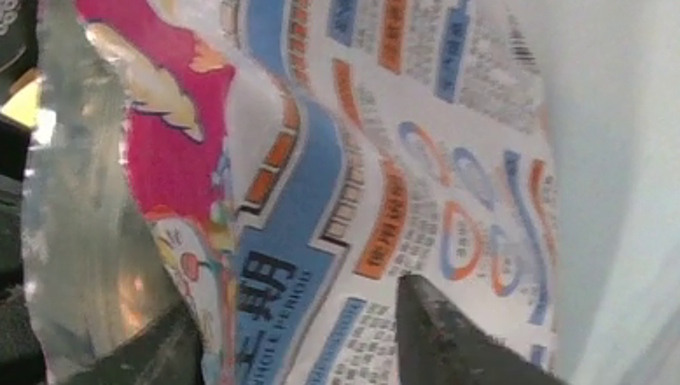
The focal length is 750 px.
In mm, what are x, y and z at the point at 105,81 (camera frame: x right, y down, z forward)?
(-42, -20, 133)

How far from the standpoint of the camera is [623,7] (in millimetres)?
422

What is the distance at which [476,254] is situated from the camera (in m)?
0.231

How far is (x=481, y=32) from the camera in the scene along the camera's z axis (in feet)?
0.923

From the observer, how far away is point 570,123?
1.356 ft

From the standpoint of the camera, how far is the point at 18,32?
0.480 metres

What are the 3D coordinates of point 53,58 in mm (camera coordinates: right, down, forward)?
(-51, -24, 133)

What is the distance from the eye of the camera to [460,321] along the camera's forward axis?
117 millimetres

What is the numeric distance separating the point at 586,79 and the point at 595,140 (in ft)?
0.116

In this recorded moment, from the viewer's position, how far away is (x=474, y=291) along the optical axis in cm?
23.1

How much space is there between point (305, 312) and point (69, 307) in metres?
0.069

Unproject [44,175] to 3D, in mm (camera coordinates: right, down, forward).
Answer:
(-51, -3, 127)

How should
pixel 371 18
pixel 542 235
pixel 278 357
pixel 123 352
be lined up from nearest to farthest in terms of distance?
1. pixel 123 352
2. pixel 278 357
3. pixel 371 18
4. pixel 542 235

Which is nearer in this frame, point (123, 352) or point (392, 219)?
point (123, 352)

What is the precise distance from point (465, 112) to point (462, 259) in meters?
0.064

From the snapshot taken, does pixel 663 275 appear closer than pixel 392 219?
No

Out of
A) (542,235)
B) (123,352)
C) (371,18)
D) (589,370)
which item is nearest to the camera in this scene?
(123,352)

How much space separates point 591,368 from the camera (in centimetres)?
38.1

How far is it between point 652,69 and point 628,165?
55 mm

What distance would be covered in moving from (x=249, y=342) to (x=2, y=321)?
55mm

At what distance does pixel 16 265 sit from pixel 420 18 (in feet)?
0.495

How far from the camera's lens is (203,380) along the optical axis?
0.407ft

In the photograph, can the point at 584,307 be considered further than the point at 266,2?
Yes
